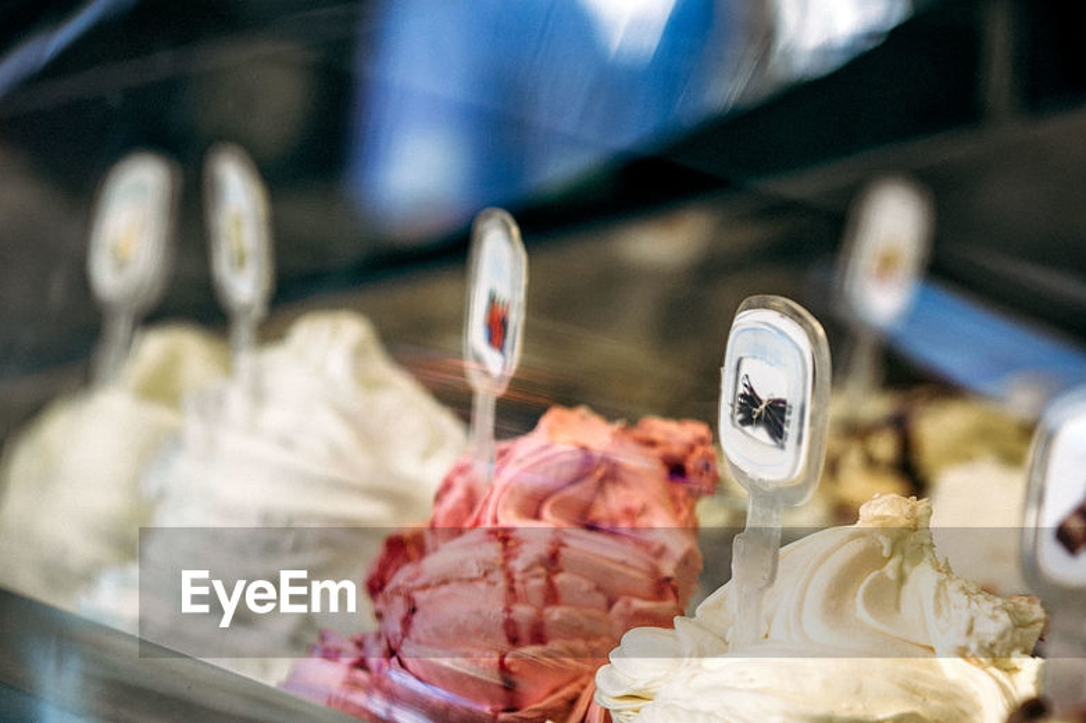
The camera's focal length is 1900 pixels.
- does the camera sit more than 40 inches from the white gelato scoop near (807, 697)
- No.
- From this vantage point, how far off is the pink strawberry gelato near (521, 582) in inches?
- Roughly 22.9 inches.
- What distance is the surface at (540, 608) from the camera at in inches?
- Roughly 22.7 inches.
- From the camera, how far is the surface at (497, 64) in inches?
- Roughly 33.8 inches.
